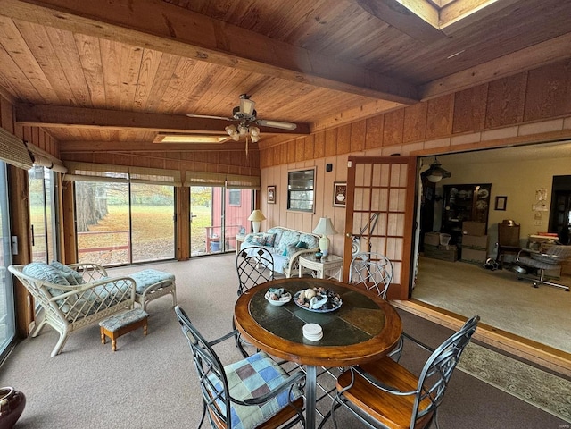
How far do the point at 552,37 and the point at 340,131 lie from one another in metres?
2.55

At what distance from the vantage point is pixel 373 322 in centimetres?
159

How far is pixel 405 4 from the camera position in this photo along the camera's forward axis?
1.51 meters

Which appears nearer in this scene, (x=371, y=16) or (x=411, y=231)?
(x=371, y=16)

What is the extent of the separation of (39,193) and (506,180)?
9264 mm

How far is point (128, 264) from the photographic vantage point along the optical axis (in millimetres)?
5242

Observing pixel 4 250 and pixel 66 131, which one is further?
pixel 66 131

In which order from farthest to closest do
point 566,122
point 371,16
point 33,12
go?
point 566,122, point 371,16, point 33,12

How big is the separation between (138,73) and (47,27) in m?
0.71

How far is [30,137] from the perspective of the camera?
116 inches

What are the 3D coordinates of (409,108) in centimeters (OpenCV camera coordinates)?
(168, -143, 322)

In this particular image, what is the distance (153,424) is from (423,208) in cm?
702

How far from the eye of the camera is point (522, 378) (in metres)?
2.08

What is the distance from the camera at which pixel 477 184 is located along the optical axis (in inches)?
249

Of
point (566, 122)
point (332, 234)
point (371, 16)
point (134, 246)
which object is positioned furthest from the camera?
point (134, 246)

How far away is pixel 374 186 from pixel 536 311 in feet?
8.84

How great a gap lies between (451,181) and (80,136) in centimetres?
876

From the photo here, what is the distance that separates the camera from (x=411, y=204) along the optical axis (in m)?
3.35

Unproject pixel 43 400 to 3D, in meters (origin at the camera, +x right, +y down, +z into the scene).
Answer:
(-1.82, 1.40, 1.79)

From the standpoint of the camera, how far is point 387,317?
165 cm

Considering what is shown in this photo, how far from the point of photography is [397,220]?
3539 millimetres

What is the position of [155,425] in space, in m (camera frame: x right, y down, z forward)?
(-0.88, 1.43, 1.61)

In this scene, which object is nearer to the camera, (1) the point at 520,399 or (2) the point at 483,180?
(1) the point at 520,399
